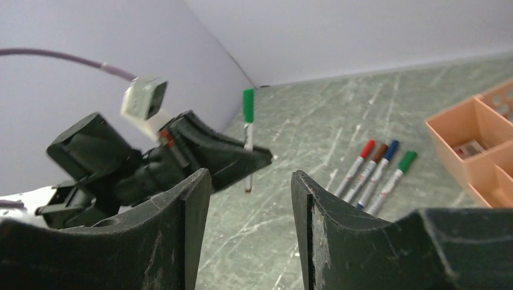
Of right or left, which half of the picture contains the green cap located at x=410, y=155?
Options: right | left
right
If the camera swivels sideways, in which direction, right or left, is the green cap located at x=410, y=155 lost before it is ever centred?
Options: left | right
left
